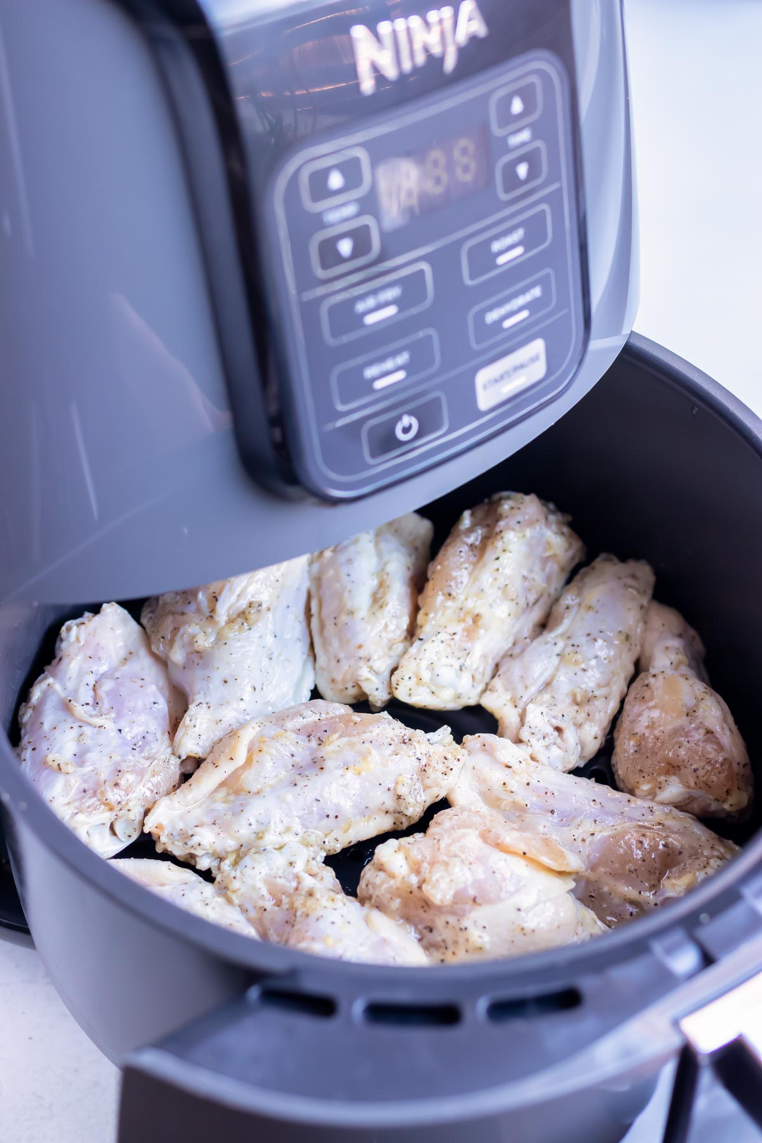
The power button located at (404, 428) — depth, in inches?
Roughly 16 inches

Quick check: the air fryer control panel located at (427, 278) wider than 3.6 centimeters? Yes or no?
Yes

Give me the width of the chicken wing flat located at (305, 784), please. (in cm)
Roughly 5 centimeters

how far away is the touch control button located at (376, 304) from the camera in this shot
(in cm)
Roughly 39 centimeters

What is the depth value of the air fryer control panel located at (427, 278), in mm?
Roughly 396 millimeters

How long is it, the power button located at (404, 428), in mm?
Roughly 23 millimeters

